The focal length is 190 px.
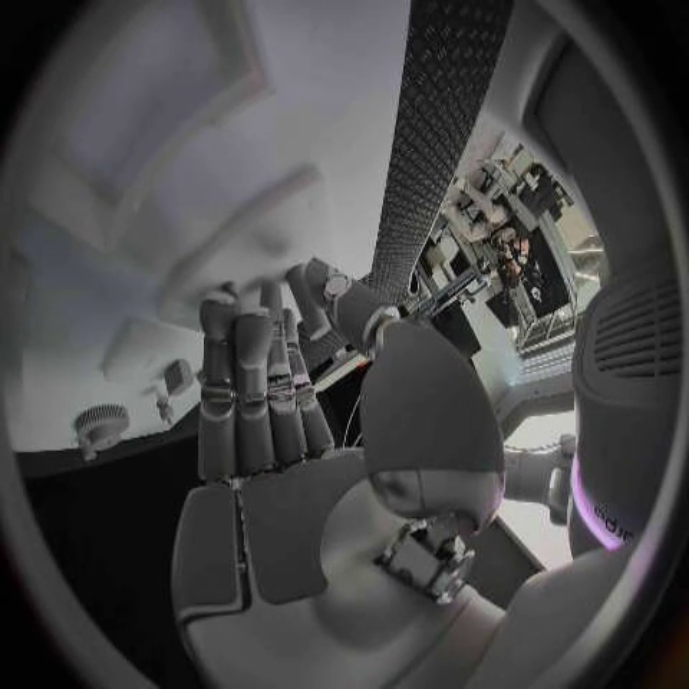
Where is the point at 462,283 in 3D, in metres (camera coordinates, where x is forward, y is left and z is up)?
(1.027, -0.763, 0.298)

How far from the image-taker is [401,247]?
0.241 metres

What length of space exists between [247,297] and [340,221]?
8.0cm

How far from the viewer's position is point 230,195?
0.218 feet

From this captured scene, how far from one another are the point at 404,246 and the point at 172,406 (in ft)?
1.162

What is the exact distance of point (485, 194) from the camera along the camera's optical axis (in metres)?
1.566

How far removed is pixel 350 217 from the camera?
0.427 feet

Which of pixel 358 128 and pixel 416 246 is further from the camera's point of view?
pixel 416 246

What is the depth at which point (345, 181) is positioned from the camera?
0.326 feet

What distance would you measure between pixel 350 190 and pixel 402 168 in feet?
0.162

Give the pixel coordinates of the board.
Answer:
[158, 172]

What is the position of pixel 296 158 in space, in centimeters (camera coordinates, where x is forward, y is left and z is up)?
(7.1, 2.0, 6.8)

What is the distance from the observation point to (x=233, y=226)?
7.9cm

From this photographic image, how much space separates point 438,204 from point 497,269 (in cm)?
288.6

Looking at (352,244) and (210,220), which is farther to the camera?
(352,244)

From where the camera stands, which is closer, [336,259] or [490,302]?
[336,259]

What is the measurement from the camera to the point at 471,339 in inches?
41.57

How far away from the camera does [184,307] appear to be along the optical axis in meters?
0.096
